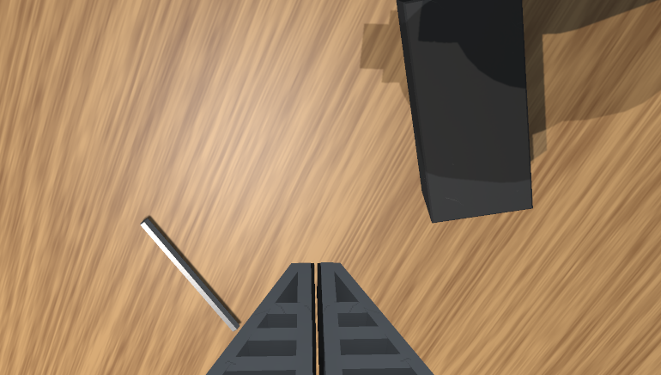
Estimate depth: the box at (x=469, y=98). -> Its depth is about 0.211 m.
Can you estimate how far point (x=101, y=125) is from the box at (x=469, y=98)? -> Close to 0.185 m.
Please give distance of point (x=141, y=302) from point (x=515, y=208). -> 0.219 m or so.
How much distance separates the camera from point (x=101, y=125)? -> The camera is 0.265 m from point (x=101, y=125).
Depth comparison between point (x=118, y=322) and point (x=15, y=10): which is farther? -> Probably point (x=118, y=322).
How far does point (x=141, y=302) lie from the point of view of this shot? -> I'd say 0.305 m.
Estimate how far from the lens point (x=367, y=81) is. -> 0.251 m or so.
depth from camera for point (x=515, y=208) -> Close to 0.228 m.
